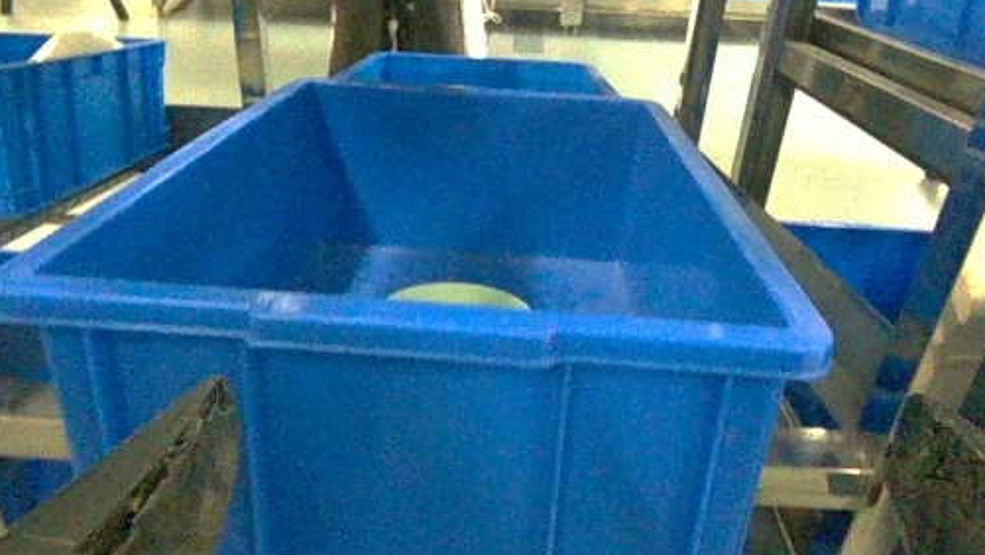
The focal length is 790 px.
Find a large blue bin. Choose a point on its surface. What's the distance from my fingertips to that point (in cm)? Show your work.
Where the fingertips would meet: pixel (567, 413), depth ~ 10.1 cm
Large blue bin: pixel (551, 459), depth ~ 33.6 cm
Ahead = object depth - fingertip depth = 33.6 - 10.1 = 23.5 cm
Right of the fingertips ~ 1.4 cm
Down from the fingertips ~ 7.3 cm
Total distance = sqrt(ahead**2 + right**2 + down**2) = sqrt(23.5**2 + 1.4**2 + 7.3**2) = 24.6 cm
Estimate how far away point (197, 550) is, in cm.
8.7
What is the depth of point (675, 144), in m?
0.627
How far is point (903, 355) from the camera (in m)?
0.511
